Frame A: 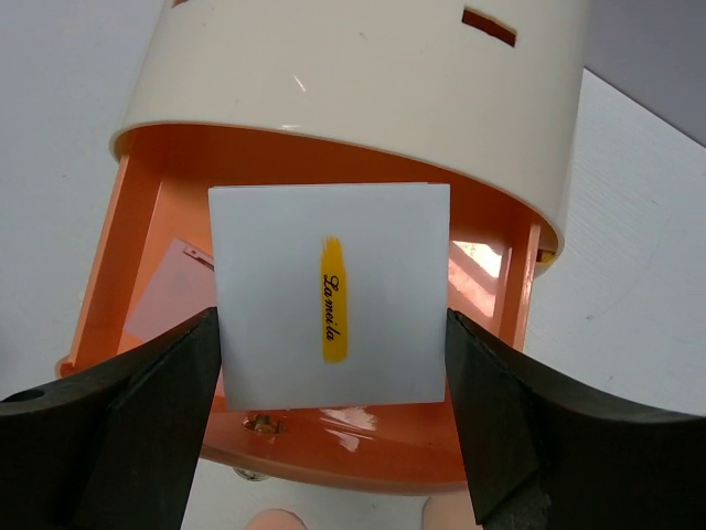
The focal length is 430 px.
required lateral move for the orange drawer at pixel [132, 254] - Left.
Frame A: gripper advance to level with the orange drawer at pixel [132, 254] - 0.059 m.
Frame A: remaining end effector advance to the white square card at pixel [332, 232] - 0.012 m.
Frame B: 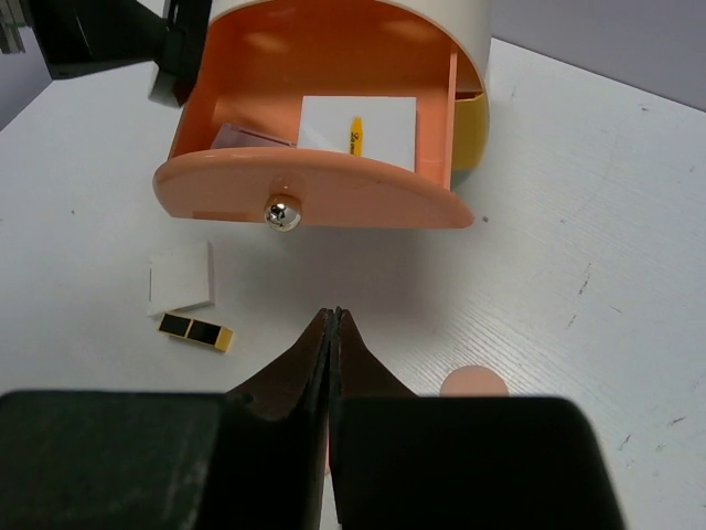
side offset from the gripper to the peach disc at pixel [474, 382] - Right 0.113 m.
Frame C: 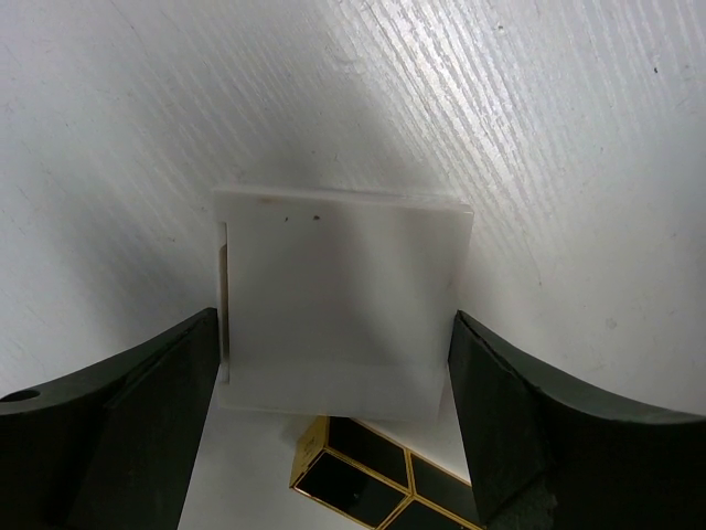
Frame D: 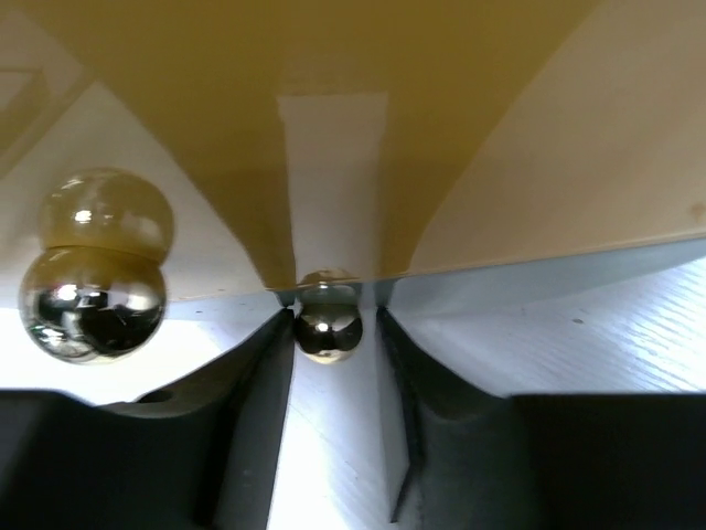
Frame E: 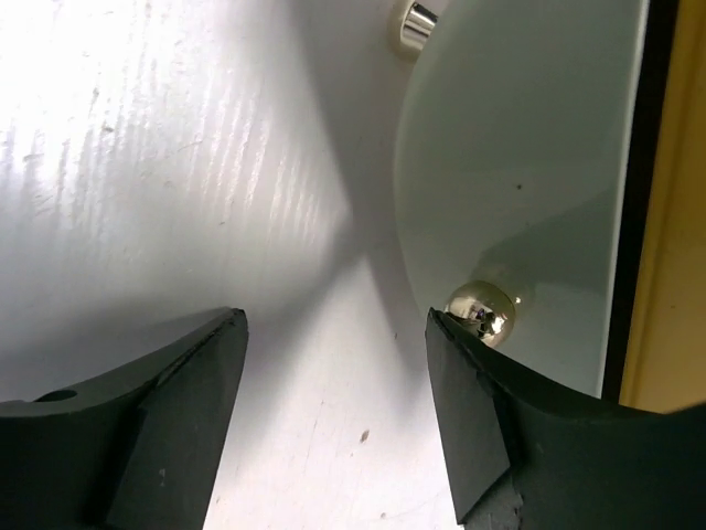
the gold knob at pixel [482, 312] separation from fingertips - 0.050 m.
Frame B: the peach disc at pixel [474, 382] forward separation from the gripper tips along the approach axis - 0.084 m.
